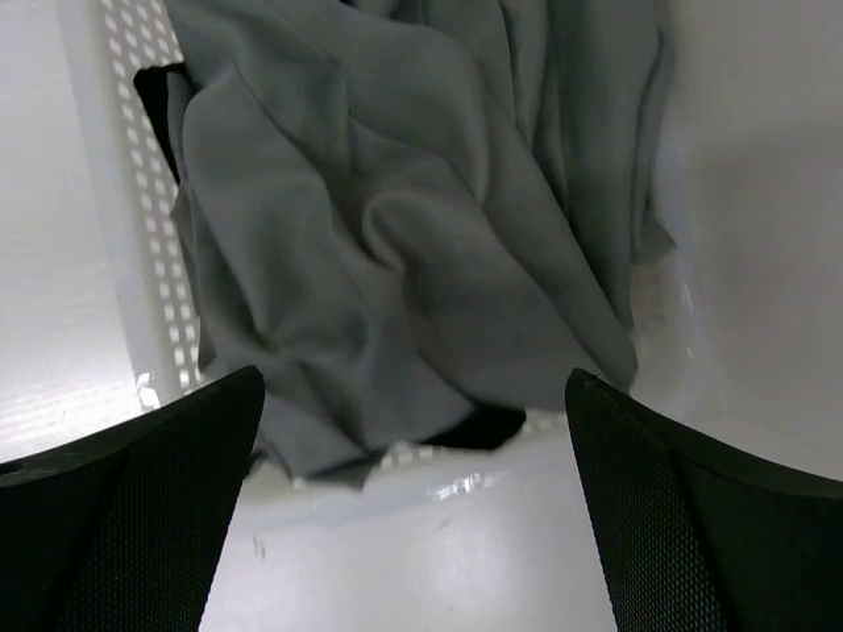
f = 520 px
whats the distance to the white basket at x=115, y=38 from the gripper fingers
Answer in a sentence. That's about 215 mm.
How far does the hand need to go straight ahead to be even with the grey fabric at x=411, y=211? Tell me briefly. 92 mm.
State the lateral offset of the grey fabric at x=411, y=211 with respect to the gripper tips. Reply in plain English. 4 mm left to line up with the grey fabric at x=411, y=211.
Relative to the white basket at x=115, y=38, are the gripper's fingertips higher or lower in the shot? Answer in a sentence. The gripper's fingertips are lower in the shot.
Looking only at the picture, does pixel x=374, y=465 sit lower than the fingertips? Yes.
